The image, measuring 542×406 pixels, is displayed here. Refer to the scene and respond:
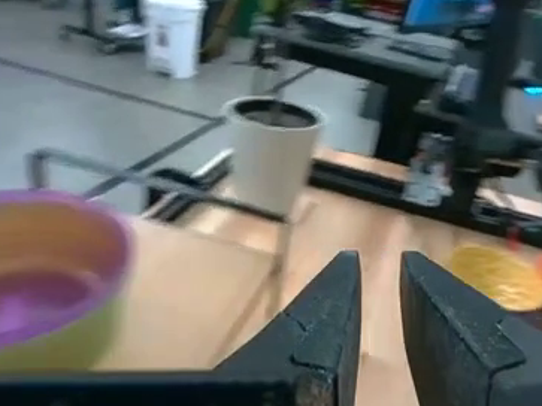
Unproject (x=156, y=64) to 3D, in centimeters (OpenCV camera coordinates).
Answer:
(-87.3, -107.2, 386.0)

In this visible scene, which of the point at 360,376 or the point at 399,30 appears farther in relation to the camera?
the point at 399,30

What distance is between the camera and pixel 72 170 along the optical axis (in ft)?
8.112

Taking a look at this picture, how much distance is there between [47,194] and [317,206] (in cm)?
49.1

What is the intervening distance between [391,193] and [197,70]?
3.612m

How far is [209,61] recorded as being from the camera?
433.3cm

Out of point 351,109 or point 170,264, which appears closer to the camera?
point 170,264

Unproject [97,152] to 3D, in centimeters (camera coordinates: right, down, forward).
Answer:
(-87.9, -26.1, 262.7)

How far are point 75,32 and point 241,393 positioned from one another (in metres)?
5.038

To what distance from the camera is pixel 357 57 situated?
3.695 feet

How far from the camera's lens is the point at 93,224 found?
288mm

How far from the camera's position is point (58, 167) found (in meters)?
2.494

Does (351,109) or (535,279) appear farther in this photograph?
(351,109)

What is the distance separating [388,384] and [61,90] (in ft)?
11.072

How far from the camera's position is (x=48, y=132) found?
2766mm

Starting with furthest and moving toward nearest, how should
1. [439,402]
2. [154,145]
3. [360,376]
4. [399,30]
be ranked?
[154,145]
[399,30]
[360,376]
[439,402]

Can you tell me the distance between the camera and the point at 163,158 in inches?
104.46

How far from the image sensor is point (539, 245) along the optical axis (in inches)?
27.76

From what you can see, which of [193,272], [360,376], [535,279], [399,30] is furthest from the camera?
[399,30]

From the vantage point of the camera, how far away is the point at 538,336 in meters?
0.063

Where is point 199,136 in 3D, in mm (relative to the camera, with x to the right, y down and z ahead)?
(-415, -400, 2971)

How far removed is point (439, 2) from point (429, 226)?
572 millimetres

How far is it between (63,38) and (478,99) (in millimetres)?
4418
